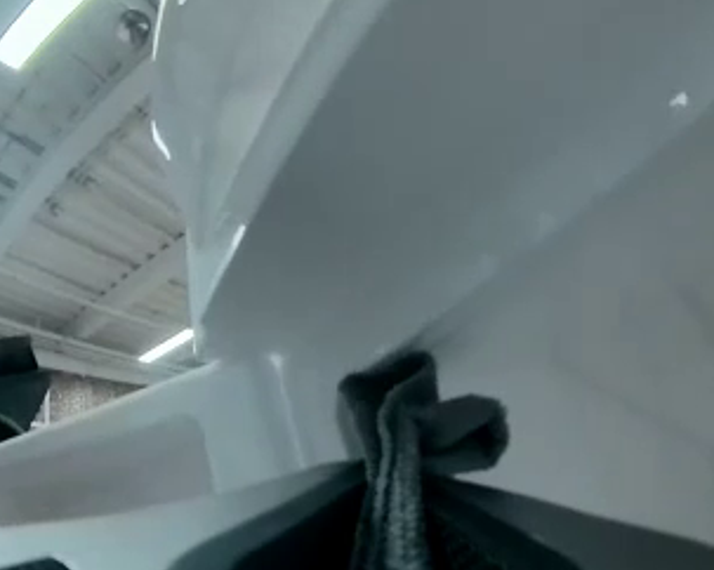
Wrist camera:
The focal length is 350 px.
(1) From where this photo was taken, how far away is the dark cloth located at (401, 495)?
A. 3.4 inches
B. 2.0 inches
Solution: A
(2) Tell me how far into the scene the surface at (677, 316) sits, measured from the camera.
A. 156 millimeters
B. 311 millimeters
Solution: A
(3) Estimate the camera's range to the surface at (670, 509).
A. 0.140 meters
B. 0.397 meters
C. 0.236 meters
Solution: A
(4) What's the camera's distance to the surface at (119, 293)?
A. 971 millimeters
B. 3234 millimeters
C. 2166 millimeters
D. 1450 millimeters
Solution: B
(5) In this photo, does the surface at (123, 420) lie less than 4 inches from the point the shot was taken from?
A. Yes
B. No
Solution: B
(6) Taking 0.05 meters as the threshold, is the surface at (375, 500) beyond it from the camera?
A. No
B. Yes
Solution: B
